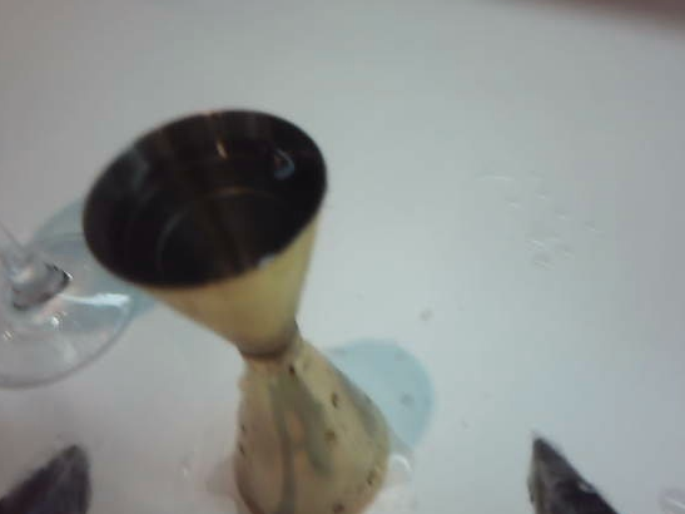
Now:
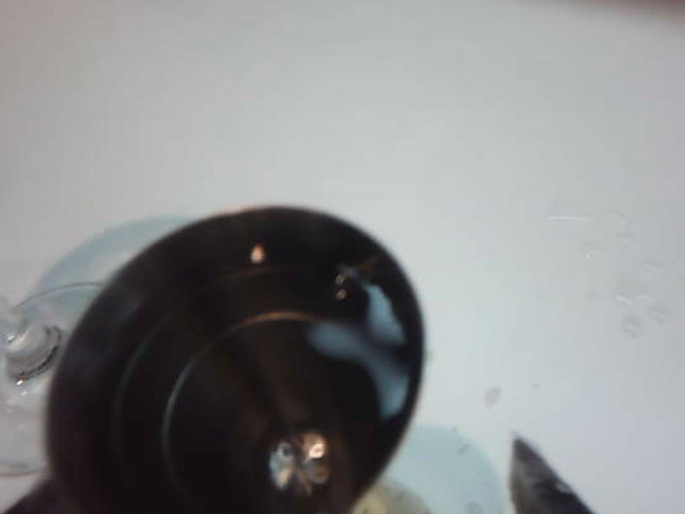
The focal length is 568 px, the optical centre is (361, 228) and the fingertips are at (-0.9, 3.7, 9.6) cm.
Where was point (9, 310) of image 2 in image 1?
[17, 246]
